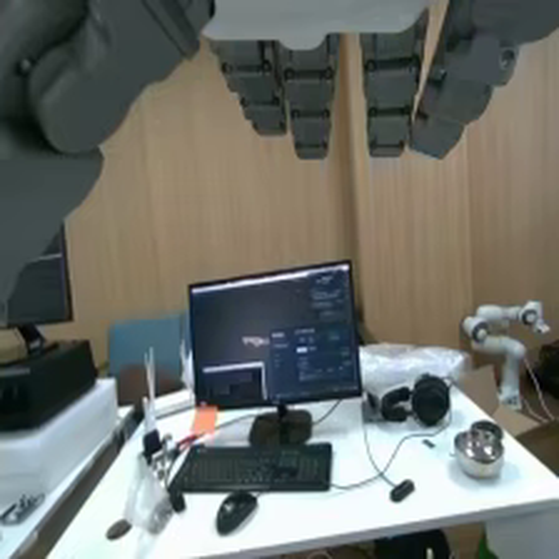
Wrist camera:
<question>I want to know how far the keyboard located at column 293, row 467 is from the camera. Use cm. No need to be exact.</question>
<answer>94 centimetres</answer>
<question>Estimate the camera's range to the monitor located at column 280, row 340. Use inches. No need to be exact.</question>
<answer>44 inches</answer>
